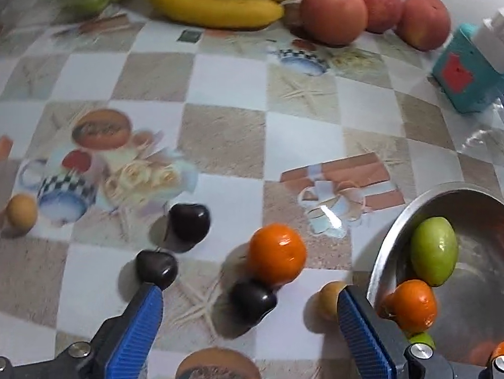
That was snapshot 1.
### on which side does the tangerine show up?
right

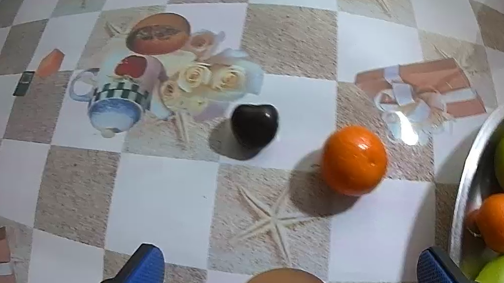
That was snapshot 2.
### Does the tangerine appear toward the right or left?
right

